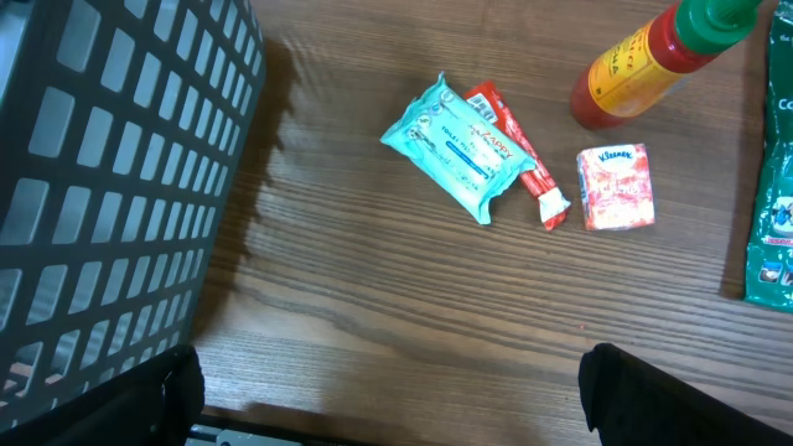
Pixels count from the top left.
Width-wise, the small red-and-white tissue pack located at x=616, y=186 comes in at 6 centimetres.
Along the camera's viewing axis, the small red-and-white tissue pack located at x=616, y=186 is 36 centimetres out.
